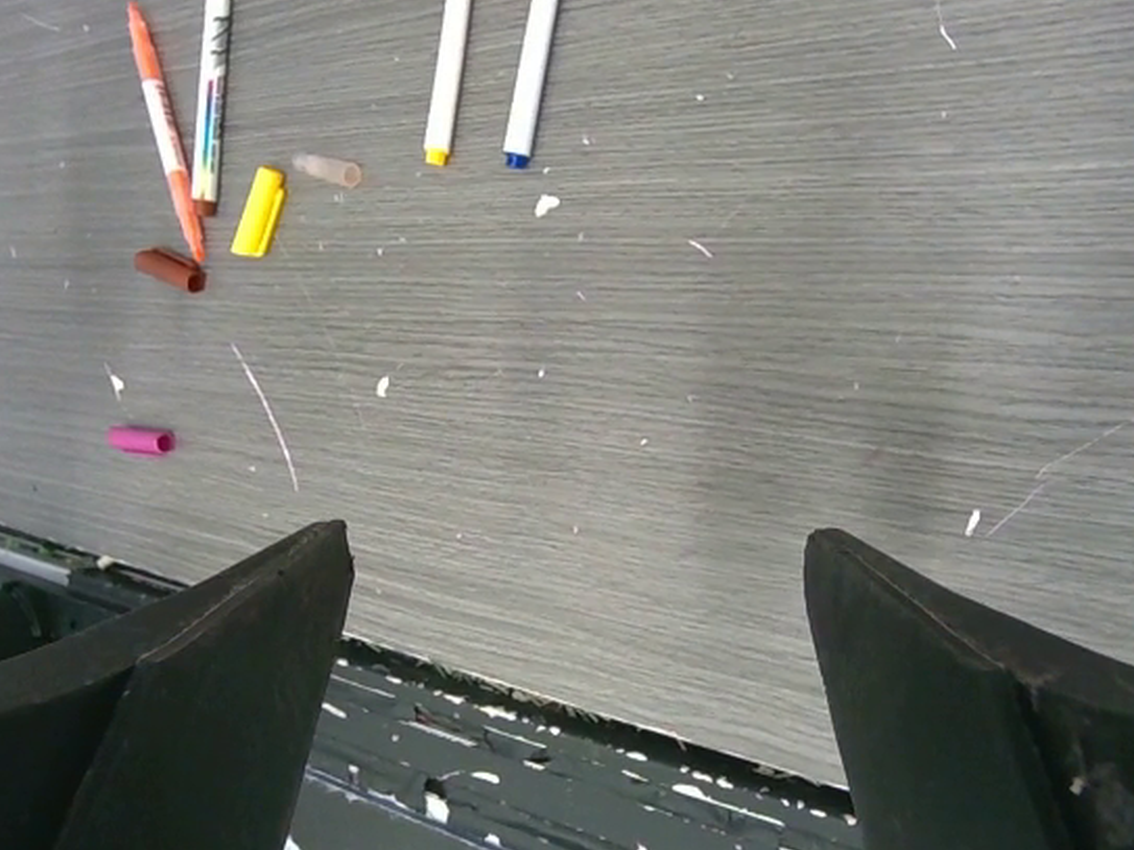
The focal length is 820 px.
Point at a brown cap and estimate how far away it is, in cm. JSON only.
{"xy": [163, 264], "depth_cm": 40.1}
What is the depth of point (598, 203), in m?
0.298
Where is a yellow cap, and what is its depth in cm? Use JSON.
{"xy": [260, 216], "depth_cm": 36.8}
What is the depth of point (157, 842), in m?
0.084
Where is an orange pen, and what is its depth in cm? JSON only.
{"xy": [149, 69], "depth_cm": 40.0}
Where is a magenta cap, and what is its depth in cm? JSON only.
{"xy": [126, 437], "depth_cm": 42.5}
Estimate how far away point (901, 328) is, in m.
0.253
